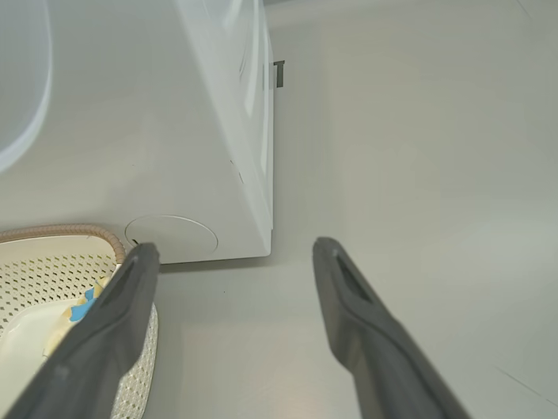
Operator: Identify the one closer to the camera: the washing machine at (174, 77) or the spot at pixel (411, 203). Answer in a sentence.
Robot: For the washing machine at (174, 77) versus the spot at pixel (411, 203), closer to the camera is the washing machine at (174, 77).
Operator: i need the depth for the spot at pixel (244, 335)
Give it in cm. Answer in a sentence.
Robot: The image puts the spot at pixel (244, 335) at a depth of 45.9 cm.
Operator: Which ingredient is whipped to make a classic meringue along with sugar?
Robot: Egg whites
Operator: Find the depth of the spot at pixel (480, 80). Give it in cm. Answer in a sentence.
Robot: In this image, the depth of the spot at pixel (480, 80) is roughly 63.2 cm.
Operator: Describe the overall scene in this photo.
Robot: A white appliance with a rounded front stands on a plain, pale grey floor. At the lower left is a cream basket with small holes and a brownish rim, holding something pale yellow and blue. Two dark gripper fingers reach in from the bottom edge.
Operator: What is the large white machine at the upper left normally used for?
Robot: It is normally used for washing laundry.
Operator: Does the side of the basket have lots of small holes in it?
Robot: Yes, its side is covered in small holes.
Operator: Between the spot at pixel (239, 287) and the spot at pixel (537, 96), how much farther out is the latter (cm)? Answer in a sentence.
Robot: Along the optical axis, the spot at pixel (537, 96) lies beyond the spot at pixel (239, 287) by 10.1 cm.
